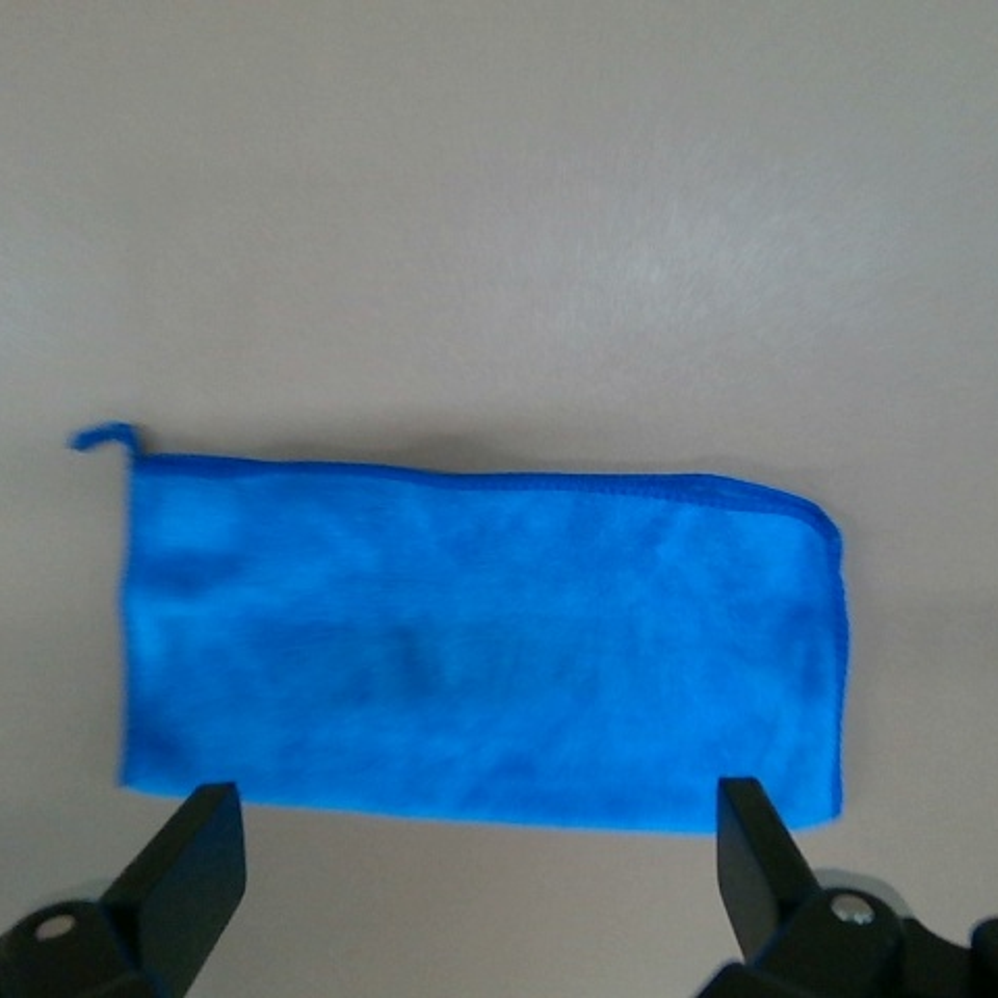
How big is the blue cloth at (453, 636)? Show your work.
Actual size ≈ 29.0 cm
Edge pixels: (124, 608), (845, 670)
Size in pixels = sqrt((845 - 124)^2 + (670 - 608)^2) = 724 px
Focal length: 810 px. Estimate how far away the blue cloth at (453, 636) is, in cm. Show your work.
Distance = focal length * actual size / size in pixels = 810 * 29.0 / 724 = 32.4 cm
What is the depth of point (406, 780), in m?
0.33
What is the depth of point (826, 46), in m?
0.29
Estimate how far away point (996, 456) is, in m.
0.31
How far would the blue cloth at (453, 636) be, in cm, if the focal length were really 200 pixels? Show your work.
Distance = focal length * actual size / size in pixels = 200 * 29.0 / 724 = 8.0 cm
